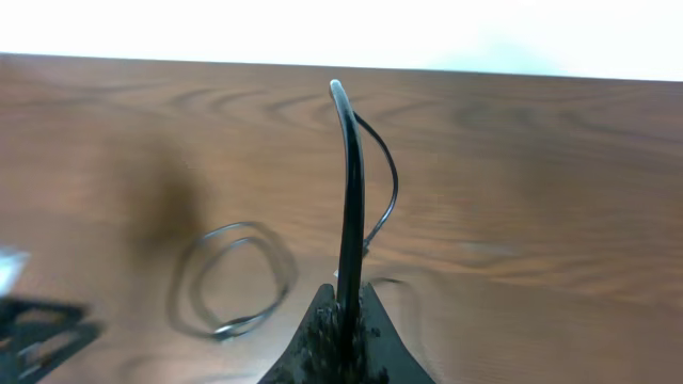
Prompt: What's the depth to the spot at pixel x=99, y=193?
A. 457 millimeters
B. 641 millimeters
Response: B. 641 millimeters

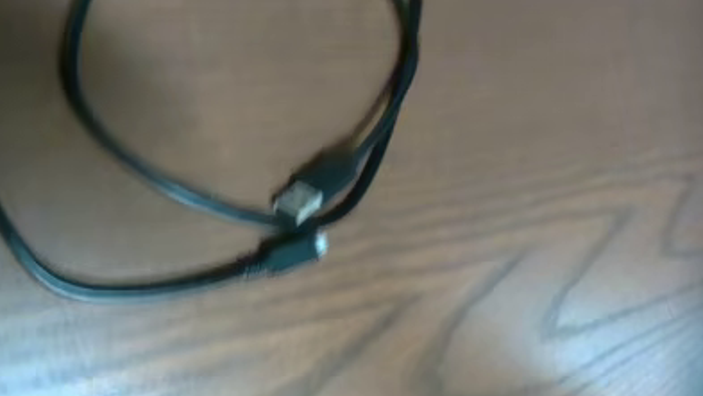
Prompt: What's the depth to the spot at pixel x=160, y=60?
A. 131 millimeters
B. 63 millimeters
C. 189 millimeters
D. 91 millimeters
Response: C. 189 millimeters

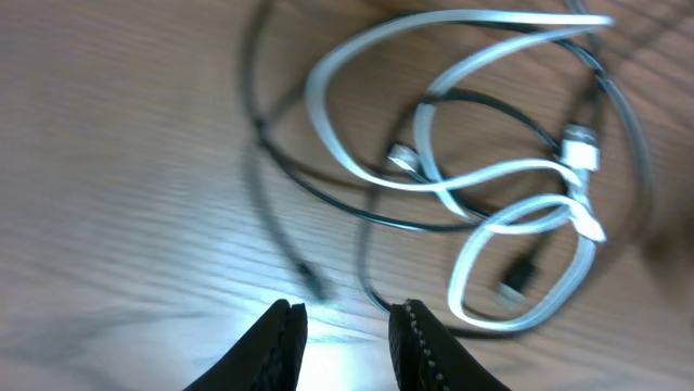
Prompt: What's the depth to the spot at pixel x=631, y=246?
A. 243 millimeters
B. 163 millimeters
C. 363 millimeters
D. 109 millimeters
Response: A. 243 millimeters

